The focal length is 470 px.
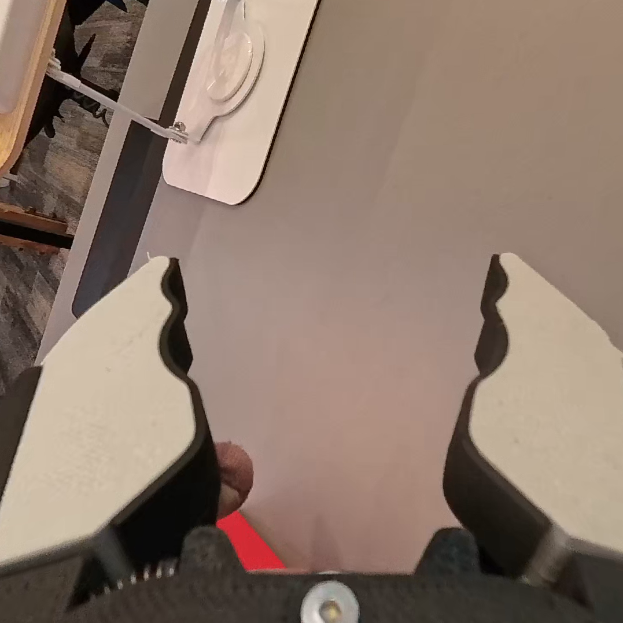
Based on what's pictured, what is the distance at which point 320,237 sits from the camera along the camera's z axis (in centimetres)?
31.6

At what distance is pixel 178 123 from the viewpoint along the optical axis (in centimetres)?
42.3

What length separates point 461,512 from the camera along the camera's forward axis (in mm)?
75

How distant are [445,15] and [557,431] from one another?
0.28 m

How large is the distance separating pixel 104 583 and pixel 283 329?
26.6 cm

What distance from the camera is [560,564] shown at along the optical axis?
59 mm

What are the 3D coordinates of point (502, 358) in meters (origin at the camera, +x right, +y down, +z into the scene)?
(0.036, 0.009, 0.086)

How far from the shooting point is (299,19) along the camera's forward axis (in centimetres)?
35.7

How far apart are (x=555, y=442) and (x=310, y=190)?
0.28 metres

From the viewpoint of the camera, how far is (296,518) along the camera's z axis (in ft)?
0.98

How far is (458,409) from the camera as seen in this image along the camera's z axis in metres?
0.24

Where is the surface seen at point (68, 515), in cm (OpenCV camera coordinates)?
(-3.2, 2.7, 6.5)

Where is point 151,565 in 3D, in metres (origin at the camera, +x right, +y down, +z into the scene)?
(-0.023, 0.037, 0.071)

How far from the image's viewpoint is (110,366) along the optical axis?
3.48 inches

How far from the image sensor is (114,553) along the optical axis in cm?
6.4
